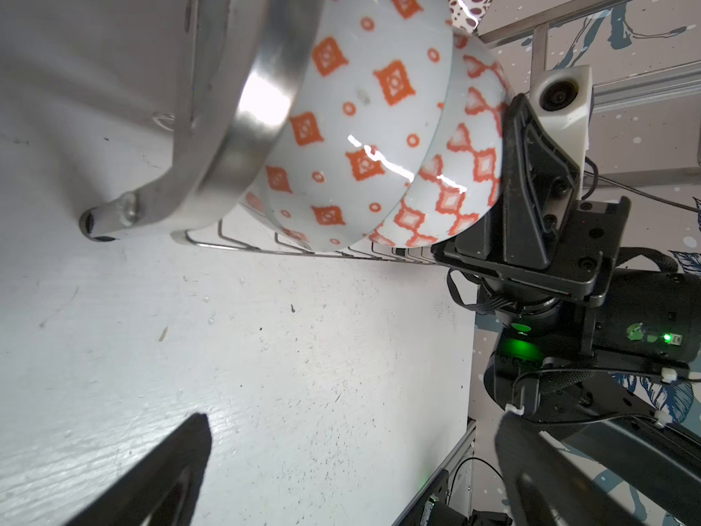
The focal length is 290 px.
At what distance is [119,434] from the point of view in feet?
0.53

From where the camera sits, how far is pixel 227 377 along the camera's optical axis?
0.21 m

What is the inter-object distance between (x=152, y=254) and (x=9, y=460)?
100mm

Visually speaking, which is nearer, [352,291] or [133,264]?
[133,264]

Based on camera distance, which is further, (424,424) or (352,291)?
(424,424)

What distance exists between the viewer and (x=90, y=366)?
0.15 metres

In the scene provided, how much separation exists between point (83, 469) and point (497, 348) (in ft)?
0.93

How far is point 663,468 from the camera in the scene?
8.85 inches

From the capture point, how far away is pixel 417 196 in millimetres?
134

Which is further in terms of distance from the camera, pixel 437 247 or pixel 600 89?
pixel 600 89

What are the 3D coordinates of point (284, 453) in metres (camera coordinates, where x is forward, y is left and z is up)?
(0.256, 0.056, -0.152)

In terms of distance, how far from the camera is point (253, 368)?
225mm

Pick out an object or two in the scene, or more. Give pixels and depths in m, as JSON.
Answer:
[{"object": "lattice bowl", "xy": [456, 195], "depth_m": 0.135}]

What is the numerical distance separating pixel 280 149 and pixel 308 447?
273 mm

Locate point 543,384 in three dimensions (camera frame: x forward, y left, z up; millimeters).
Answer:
(238, -156, -91)

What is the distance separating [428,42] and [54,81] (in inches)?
6.45

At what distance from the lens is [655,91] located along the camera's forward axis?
0.58 m

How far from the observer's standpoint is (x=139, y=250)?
0.534 feet
